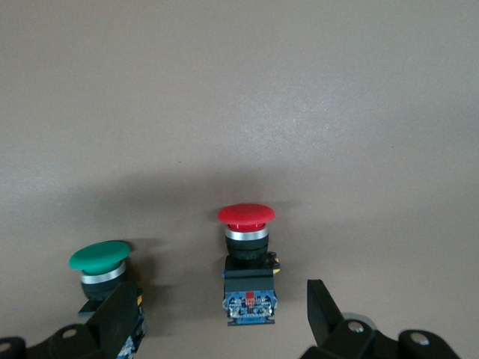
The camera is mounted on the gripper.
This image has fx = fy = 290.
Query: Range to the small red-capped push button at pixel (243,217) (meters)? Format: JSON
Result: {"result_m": 0.194}
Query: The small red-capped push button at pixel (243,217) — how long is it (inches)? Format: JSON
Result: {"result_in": 1.5}
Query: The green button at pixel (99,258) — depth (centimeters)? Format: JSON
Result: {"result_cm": 19.4}
